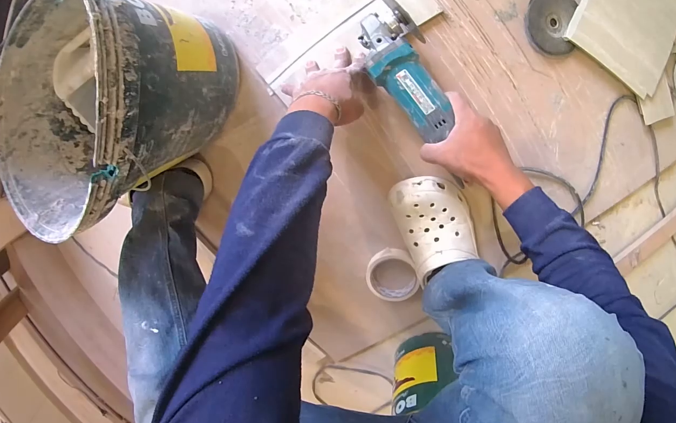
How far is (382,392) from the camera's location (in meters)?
0.73

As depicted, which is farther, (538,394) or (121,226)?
(121,226)

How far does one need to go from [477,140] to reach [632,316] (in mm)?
264

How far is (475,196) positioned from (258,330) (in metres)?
0.44

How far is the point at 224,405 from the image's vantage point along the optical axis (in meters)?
0.16

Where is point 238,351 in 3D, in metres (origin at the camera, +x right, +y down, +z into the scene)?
(-0.061, 0.080, 0.180)

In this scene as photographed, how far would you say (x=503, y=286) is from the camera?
24.8 centimetres

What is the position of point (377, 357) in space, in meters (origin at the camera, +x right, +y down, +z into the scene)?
(0.084, 0.322, 0.689)

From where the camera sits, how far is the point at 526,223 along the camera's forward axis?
12.61 inches

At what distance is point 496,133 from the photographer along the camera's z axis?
0.38 m

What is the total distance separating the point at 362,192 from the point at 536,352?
421 mm

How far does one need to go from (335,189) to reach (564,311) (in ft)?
1.41

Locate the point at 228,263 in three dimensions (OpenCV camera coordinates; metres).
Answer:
(-0.075, 0.033, 0.216)

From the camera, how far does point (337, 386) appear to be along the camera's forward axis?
75.3cm

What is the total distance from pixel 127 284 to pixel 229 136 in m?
0.30

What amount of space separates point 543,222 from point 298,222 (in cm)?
25.5

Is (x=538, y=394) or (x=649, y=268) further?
(x=649, y=268)

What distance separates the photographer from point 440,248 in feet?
1.59

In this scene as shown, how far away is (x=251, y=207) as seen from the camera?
0.807 feet

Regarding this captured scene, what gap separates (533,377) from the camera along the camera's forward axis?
141mm

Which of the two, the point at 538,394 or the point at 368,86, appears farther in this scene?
the point at 368,86
